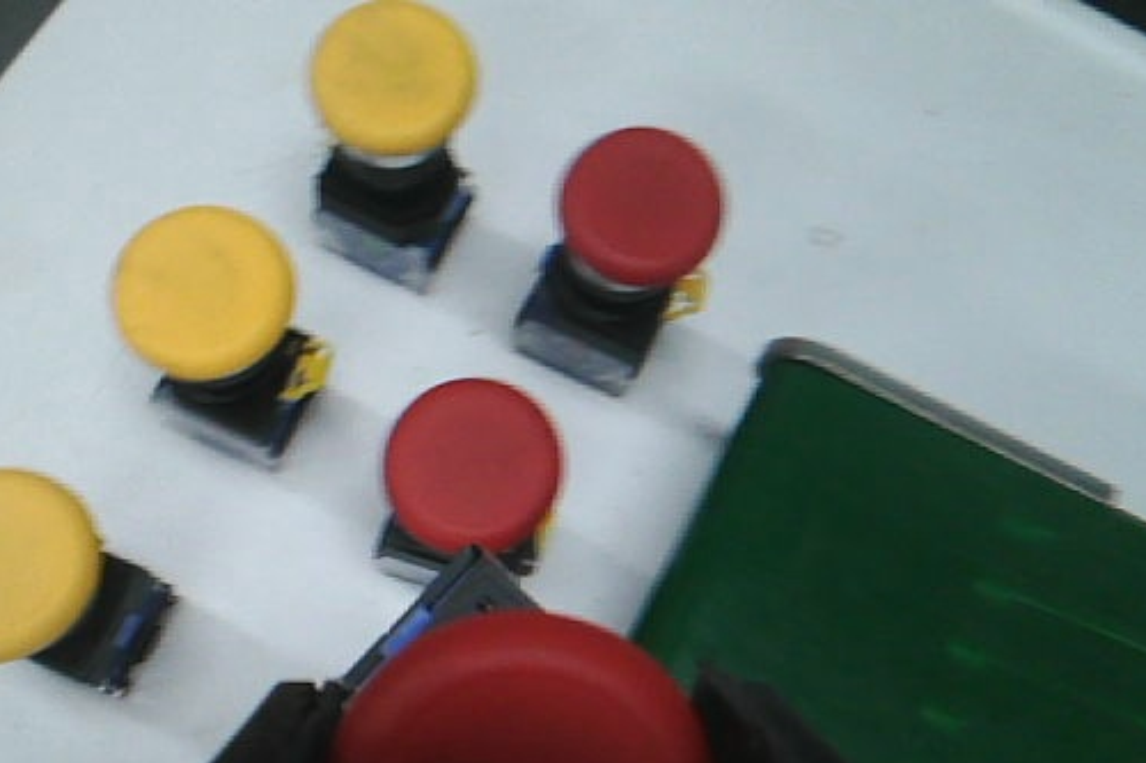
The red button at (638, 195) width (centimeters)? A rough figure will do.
4
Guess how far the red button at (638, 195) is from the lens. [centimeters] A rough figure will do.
25
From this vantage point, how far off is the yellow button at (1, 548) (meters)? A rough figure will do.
0.22
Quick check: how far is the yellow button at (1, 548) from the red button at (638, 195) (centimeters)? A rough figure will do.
15
